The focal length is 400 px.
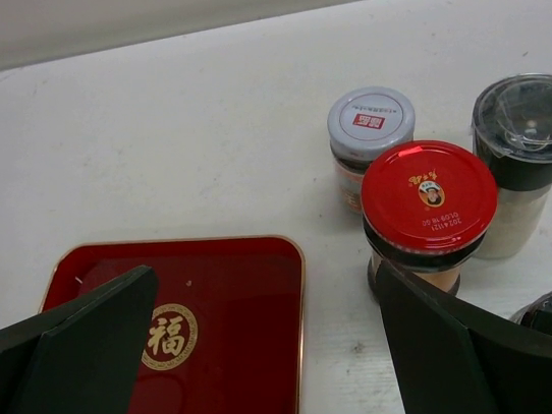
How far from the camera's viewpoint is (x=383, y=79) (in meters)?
0.431

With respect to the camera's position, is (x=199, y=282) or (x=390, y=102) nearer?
(x=390, y=102)

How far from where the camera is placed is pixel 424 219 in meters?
0.193

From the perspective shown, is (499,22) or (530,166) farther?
(499,22)

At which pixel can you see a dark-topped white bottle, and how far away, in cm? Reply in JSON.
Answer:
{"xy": [535, 116], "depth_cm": 21.2}

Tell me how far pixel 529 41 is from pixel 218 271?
0.392m

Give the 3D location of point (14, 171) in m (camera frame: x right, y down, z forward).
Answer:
(-0.321, -0.044, 0.491)

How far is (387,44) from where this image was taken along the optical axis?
45.7cm

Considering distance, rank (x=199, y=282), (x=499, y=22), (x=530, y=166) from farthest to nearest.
(x=499, y=22)
(x=199, y=282)
(x=530, y=166)

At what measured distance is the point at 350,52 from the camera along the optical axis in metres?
0.464

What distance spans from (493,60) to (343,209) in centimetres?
22.8

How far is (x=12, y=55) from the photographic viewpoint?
0.626 meters

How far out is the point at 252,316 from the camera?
1.063ft

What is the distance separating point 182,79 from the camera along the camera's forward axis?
1.664 feet

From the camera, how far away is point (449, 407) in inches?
3.34

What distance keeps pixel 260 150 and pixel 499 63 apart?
25.9 centimetres

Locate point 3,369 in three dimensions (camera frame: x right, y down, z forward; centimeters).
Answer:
(-4.7, 2.8, 6.7)

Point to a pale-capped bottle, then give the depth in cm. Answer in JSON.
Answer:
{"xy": [371, 124], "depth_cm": 28.1}
